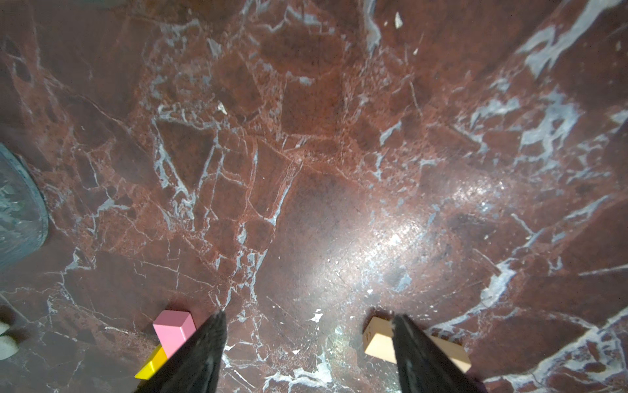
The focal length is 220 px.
Imagine a barrier running down the left edge of the frame. Which would be nearer to it sideways, the pink block seen at 173,325 or the tan block seen at 378,333?
A: the pink block B: the tan block
=> A
If only the right half of the picture were kept, would the pink block seen at 173,325 be cropped out?
A: no B: yes
=> B
